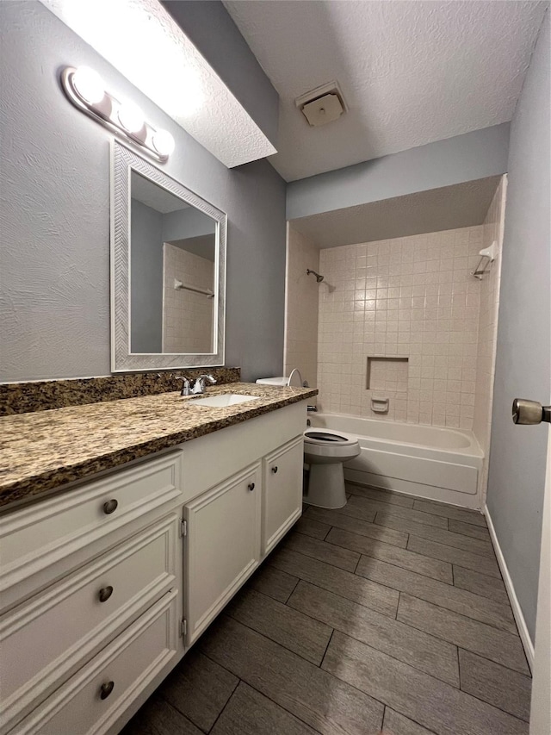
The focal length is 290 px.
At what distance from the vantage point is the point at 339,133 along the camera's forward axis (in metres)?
1.89

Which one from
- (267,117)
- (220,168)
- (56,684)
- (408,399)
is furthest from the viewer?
(408,399)

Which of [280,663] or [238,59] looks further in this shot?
[238,59]

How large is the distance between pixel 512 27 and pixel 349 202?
110 centimetres

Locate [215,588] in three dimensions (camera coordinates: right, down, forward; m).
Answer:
(-0.21, 0.78, 1.01)

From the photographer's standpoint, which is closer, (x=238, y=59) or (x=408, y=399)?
(x=238, y=59)

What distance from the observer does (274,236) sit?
2.36 meters

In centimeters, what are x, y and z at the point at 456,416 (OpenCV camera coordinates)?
(168, 46, 267)

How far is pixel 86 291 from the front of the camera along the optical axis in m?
1.12

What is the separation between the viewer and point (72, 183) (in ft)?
3.49

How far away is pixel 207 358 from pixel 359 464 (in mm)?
1525

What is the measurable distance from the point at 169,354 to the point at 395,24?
1796mm

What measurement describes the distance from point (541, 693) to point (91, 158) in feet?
6.30

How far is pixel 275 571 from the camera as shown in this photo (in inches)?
54.6

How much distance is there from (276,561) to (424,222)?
279 centimetres

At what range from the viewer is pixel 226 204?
1.84 m

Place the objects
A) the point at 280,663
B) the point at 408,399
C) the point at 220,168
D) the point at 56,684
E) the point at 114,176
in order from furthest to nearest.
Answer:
the point at 408,399 → the point at 220,168 → the point at 114,176 → the point at 280,663 → the point at 56,684

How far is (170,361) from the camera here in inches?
59.4

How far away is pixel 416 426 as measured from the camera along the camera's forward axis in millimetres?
2803

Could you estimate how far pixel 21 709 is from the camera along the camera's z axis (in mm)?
518

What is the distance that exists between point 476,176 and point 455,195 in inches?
8.0

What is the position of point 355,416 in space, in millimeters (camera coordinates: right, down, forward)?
(858, 523, 3066)
